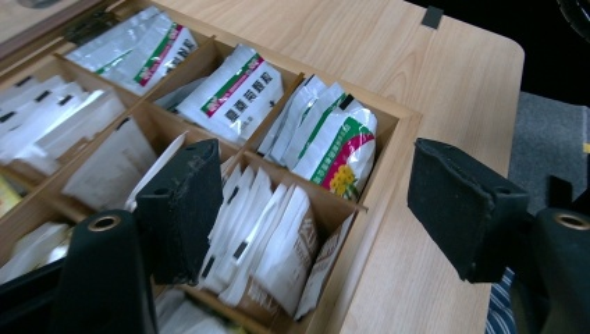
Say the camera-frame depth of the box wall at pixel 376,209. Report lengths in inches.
approximately 5.9 inches

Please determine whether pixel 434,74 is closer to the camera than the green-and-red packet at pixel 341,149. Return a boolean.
false

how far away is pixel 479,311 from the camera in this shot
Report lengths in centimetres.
approximately 19.9 centimetres

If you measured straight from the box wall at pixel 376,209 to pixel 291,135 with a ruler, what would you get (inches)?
approximately 2.4 inches

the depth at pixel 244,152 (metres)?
approximately 0.161 metres

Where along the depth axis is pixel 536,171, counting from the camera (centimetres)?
approximately 108.2 centimetres

